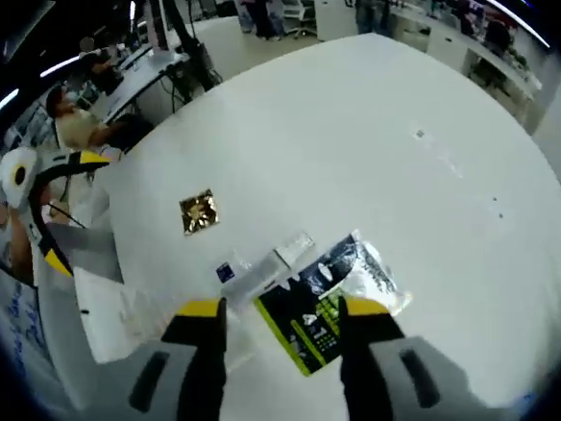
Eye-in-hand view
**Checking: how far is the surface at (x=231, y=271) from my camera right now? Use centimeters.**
24.5 cm

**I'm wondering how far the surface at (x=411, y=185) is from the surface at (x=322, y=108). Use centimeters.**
21.9 cm

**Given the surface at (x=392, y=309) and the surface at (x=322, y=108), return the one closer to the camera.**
The surface at (x=392, y=309)

